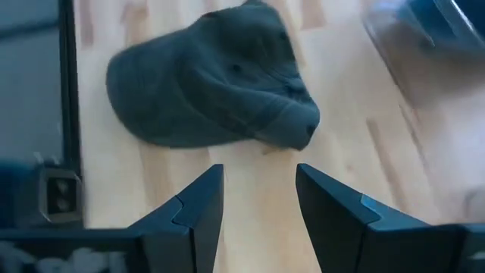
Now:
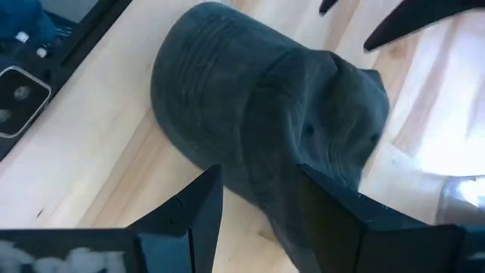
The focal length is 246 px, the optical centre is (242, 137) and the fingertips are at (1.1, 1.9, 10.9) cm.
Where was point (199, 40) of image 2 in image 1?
[125, 79]
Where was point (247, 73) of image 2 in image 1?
[165, 72]
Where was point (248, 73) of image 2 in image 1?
[166, 72]
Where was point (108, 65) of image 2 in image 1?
[95, 137]
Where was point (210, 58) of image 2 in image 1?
[137, 81]
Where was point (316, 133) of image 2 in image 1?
[243, 66]
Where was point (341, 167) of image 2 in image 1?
[279, 71]
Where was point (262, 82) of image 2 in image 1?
[178, 70]
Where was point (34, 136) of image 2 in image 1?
[91, 209]
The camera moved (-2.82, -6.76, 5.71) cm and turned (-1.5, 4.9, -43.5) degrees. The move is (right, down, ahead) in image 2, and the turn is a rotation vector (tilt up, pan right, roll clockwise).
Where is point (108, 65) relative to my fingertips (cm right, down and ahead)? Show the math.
Same point in image 1: (95, 137)
Lens distortion: small
With the camera's turn undone = (95, 137) rotated by (1.5, -4.9, 43.5) degrees = (112, 16)
Disparity in y = 16 - 65 = -49 px
Pixels from centre = 16 - 137 = -121 px
Depth = (focal length * move down - pixels from centre * move ahead) / disparity = (246 * (-6.76) - (-121) * 5.71) / (-49) = (-1662.96 - (-690.91)) / (-49) = -972.05 / (-49) = 19.8 cm
Right of the camera = (x - centre x) * depth / focal length = (108 - 242) * 19.8 / 246 = -10.8 cm
Down from the camera = (y - centre y) * depth / focal length = (65 - 137) * 19.8 / 246 = -5.8 cm
From the fingertips = (right, down, depth) - fingertips = (-10.8, -5.8, 19.8) - (1.1, 1.9, 10.9) = (-11.9, -7.7, 8.9) cm
If I closed now, would that point be between the fingertips? no
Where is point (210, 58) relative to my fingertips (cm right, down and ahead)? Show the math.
Same point in image 1: (137, 81)
Lens distortion: small
With the camera's turn undone = (137, 81) rotated by (1.5, -4.9, 43.5) degrees = (186, 6)
Disparity in y = 6 - 58 = -52 px
Pixels from centre = 6 - 137 = -131 px
Depth = (focal length * move down - pixels from centre * move ahead) / disparity = (246 * (-6.76) - (-131) * 5.71) / (-52) = (-1662.96 - (-748.01)) / (-52) = -914.95 / (-52) = 17.6 cm
Right of the camera = (x - centre x) * depth / focal length = (210 - 242) * 17.6 / 246 = -2.3 cm
Down from the camera = (y - centre y) * depth / focal length = (58 - 137) * 17.6 / 246 = -5.7 cm
From the fingertips = (right, down, depth) - fingertips = (-2.3, -5.7, 17.6) - (1.1, 1.9, 10.9) = (-3.4, -7.6, 6.7) cm
If I closed now, would that point be between the fingertips? no
